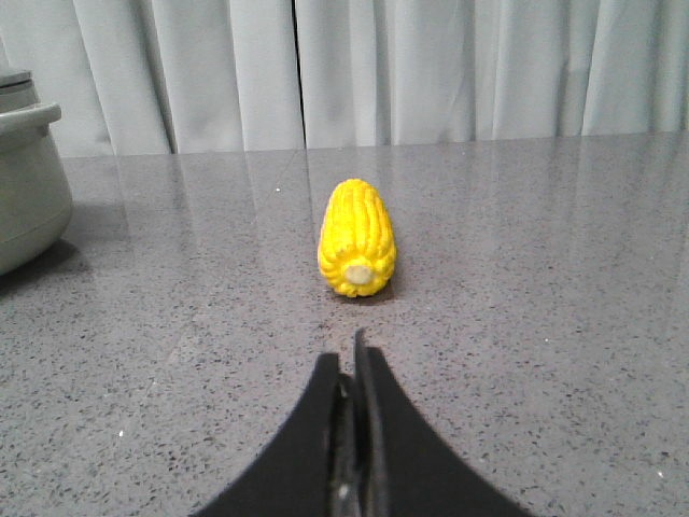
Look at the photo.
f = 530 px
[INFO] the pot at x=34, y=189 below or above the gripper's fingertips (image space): Above
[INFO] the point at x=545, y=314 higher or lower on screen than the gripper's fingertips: Higher
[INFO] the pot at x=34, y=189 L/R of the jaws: Left
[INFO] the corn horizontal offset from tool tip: Right by 0.6 centimetres
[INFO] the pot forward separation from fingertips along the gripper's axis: 28.4 centimetres
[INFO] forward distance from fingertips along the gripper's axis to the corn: 20.6 centimetres
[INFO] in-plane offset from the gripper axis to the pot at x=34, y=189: Left by 23.1 centimetres / down by 2.8 centimetres
